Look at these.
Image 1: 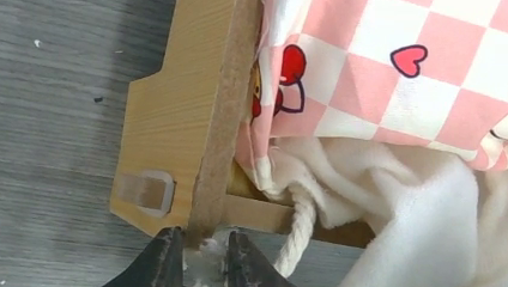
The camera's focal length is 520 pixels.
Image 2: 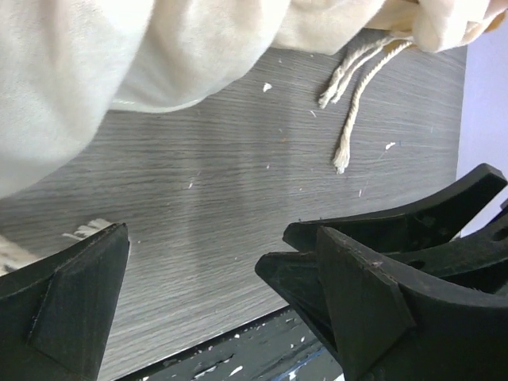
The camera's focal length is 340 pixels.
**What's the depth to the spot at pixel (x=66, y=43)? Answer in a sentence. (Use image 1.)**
The distance between the lens and the spot at pixel (x=66, y=43) is 23.0 cm.

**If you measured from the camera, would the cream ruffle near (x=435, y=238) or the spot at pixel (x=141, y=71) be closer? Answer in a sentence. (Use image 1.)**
When the cream ruffle near (x=435, y=238) and the spot at pixel (x=141, y=71) are compared by distance to the camera, the closer is the cream ruffle near (x=435, y=238).

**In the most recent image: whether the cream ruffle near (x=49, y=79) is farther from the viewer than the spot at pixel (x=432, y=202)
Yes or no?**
No

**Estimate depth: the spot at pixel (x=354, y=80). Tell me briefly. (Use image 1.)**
The depth of the spot at pixel (x=354, y=80) is 14.7 cm.

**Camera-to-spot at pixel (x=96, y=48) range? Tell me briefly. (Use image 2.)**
The spot at pixel (x=96, y=48) sits 8.3 cm from the camera.

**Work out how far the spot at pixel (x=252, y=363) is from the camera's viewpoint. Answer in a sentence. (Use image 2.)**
Looking through the camera, the spot at pixel (x=252, y=363) is about 28.9 cm away.

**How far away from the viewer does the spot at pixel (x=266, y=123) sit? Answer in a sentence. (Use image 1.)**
The spot at pixel (x=266, y=123) has a depth from the camera of 15.6 cm.

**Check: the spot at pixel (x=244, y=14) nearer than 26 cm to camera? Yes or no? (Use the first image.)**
Yes

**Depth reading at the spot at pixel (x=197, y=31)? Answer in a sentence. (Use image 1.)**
Judging by eye, the spot at pixel (x=197, y=31) is 16.7 cm from the camera.

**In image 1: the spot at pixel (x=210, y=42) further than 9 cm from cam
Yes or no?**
Yes

